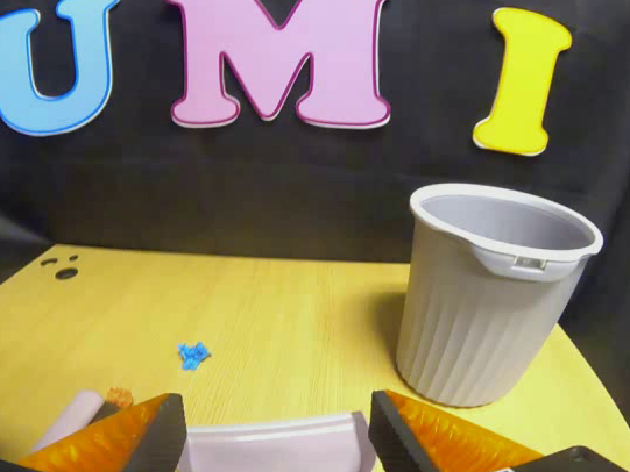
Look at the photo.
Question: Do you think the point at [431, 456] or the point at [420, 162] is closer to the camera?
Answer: point at [431, 456]

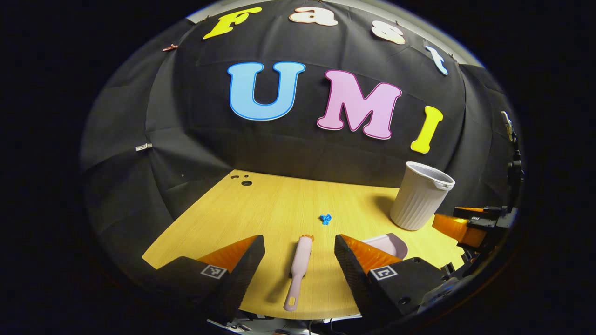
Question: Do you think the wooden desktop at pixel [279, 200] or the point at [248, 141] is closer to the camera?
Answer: wooden desktop at pixel [279, 200]

